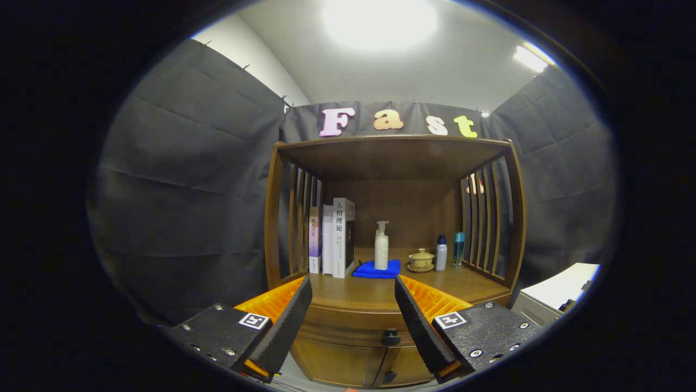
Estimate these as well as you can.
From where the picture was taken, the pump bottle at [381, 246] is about 52.6 cm away.
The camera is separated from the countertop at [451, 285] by 35.4 cm.
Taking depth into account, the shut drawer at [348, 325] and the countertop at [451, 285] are 27.4 cm apart.
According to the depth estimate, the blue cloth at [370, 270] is 49.0 cm from the camera.
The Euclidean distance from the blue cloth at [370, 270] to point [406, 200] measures 31.8 cm.
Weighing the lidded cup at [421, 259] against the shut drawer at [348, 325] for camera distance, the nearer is the shut drawer.
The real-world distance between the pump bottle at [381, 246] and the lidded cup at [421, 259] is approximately 13.3 cm.
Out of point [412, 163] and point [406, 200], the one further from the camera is point [406, 200].
